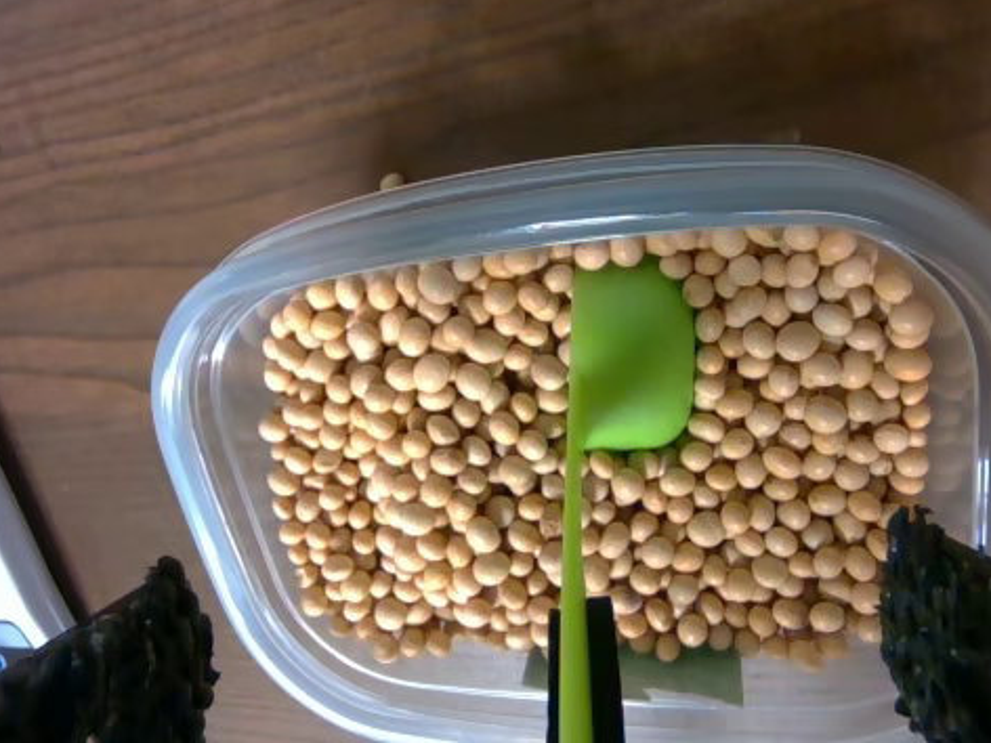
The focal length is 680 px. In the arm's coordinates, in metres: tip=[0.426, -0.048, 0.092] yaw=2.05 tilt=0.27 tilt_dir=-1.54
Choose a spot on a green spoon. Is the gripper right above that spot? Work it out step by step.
Green spoon: pixel (630, 397)
Where the gripper would land: (579, 456)
Gap right in the picture: about 0.009 m
Gap up in the picture: about 0.016 m
Picture right, in the arm's axes = (cos(yaw), sin(yaw)) = (cos(2.05), sin(2.05)) = (-0.461, 0.887)
Picture up, in the arm's axes = (-sin(yaw), cos(yaw)) = (-0.887, -0.461)
Move = gap right * picture right + gap up * picture up = 0.009 * (-0.461, 0.887) + 0.016 * (-0.887, -0.461) = (-0.018, 0.001) m
New position = tip + move = (0.426, -0.048) + (-0.018, 0.001) = (0.408, -0.047) m
Distance to move = sqrt((-0.018)^2 + 0.001^2) = 0.018 m
Lined up (within 0.02 m)? 0.018 < 0.02, so yes
